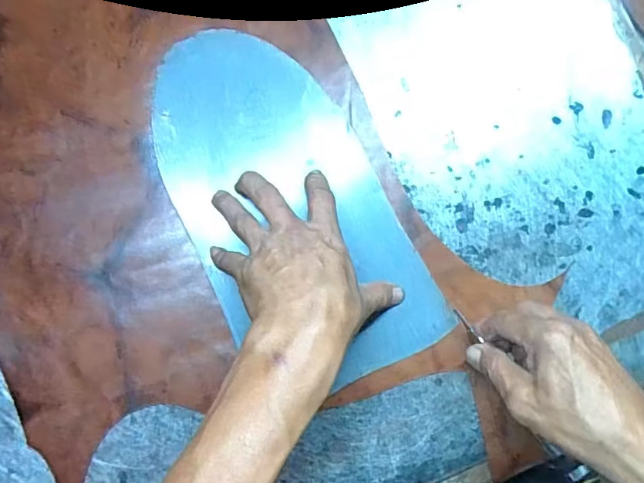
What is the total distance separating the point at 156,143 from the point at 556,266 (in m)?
0.34

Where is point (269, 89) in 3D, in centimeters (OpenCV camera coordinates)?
(-4.2, -12.4, 41.4)

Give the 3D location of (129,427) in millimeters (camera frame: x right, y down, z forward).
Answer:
(-144, 139, 385)

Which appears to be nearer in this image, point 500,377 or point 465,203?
point 500,377

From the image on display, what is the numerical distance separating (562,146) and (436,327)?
0.19 m

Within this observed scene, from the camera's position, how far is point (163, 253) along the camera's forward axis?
1.311 ft

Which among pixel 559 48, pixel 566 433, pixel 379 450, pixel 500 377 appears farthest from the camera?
pixel 559 48

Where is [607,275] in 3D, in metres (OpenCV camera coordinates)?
(0.237, 0.028, 0.406)

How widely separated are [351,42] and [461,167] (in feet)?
0.46

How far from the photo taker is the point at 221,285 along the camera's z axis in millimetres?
392

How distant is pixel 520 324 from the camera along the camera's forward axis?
330 millimetres

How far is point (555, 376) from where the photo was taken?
297 mm

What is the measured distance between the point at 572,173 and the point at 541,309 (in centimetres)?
14.1

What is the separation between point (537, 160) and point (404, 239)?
0.14m

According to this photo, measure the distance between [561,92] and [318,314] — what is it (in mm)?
301

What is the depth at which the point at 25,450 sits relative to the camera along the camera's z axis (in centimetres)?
38.0

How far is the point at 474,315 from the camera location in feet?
1.30

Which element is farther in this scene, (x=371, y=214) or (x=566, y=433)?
(x=371, y=214)

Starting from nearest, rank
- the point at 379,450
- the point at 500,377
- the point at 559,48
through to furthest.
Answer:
the point at 500,377
the point at 379,450
the point at 559,48

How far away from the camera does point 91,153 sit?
403 mm

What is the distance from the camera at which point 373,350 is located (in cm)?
39.6

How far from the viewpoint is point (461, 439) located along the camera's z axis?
1.282 ft
